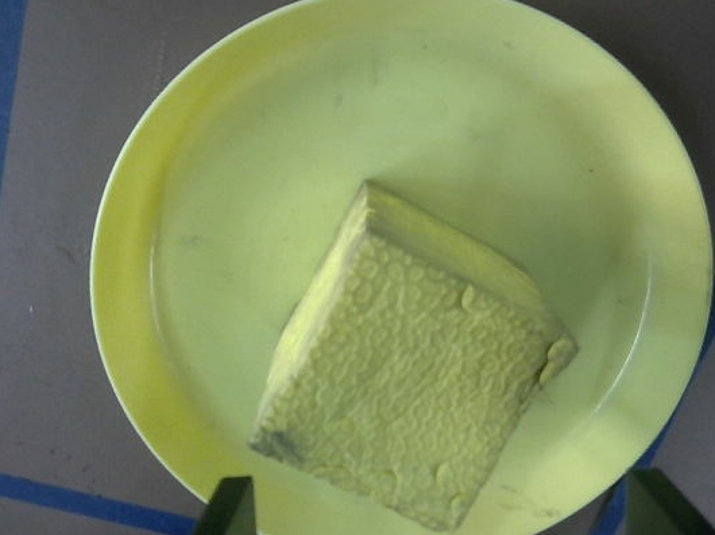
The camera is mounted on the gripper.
| the yellow block located at (x=408, y=378) z distance from camera | 15.1 centimeters |
| closest between the surface at (x=360, y=530) and the yellow plate located at (x=290, y=134) | the yellow plate located at (x=290, y=134) |
| the surface at (x=706, y=244) depth | 18.2 centimeters |
| farther from camera (the surface at (x=6, y=495) vs the surface at (x=274, y=165)) | the surface at (x=6, y=495) |
| measured distance the yellow block located at (x=408, y=378) to the surface at (x=177, y=345) | 9.1 centimeters |
| distance between the surface at (x=360, y=530) and the yellow plate located at (x=290, y=134) | 13.7 centimeters |
| camera-to-surface at (x=11, y=251) distance | 20.3 centimeters |
